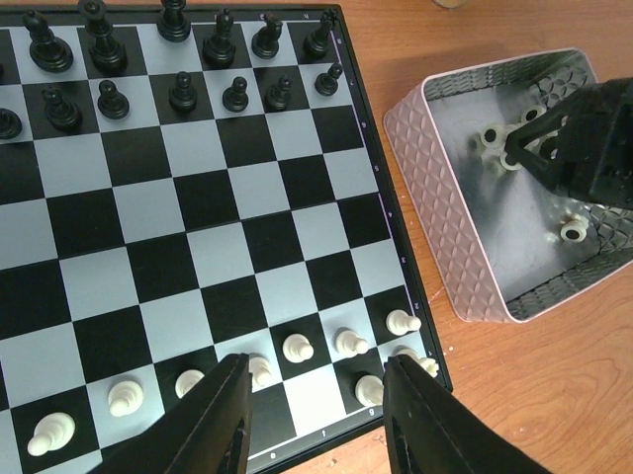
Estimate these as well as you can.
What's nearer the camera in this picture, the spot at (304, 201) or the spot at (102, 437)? spot at (102, 437)
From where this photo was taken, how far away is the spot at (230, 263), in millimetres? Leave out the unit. 221
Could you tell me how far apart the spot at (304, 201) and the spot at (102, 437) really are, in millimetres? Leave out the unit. 164
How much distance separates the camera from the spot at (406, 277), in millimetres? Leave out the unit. 257
